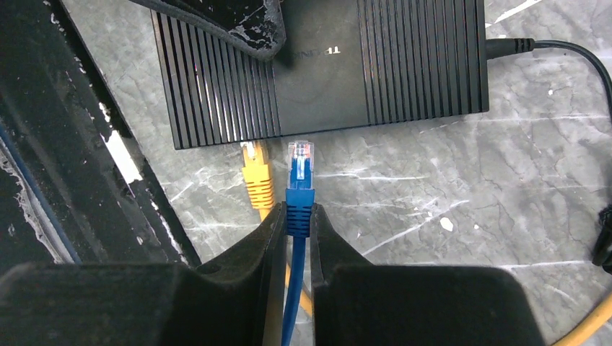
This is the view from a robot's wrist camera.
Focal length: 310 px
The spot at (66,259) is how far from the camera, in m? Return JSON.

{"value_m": 0.182}

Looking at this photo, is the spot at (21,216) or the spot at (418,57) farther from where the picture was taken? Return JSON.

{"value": "spot at (21,216)"}

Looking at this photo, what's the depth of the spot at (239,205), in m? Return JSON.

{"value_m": 0.174}

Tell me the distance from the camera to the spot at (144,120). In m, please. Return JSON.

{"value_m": 0.171}

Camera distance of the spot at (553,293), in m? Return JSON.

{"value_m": 0.167}

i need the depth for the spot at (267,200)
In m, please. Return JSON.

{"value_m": 0.156}

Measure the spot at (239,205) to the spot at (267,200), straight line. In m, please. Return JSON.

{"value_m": 0.026}

